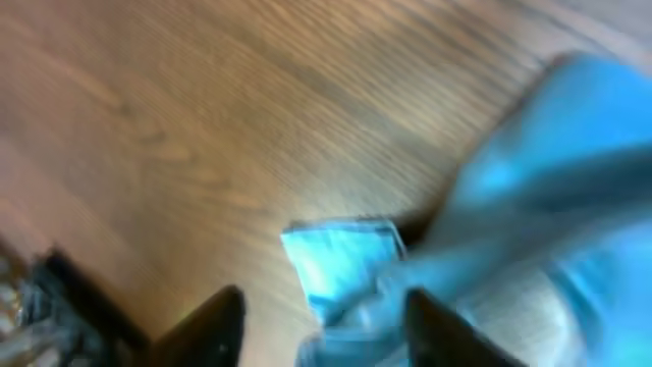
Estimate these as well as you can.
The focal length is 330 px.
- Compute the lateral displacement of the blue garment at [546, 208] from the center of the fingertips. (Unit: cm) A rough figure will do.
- right 9 centimetres
